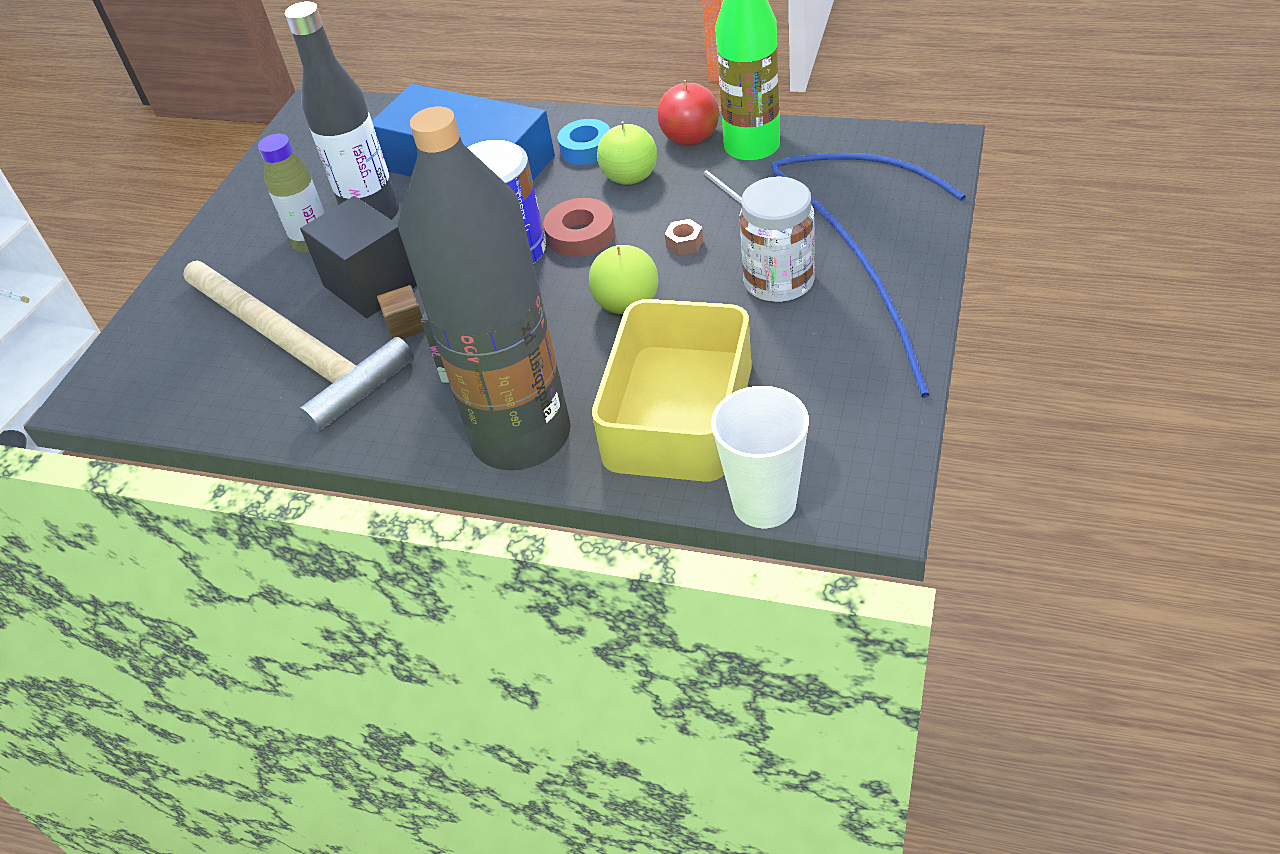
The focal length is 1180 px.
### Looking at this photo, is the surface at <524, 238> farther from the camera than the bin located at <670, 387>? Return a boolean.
False

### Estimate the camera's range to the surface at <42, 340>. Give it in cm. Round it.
Around 228 centimeters

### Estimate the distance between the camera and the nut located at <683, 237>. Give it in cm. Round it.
Around 113 centimeters

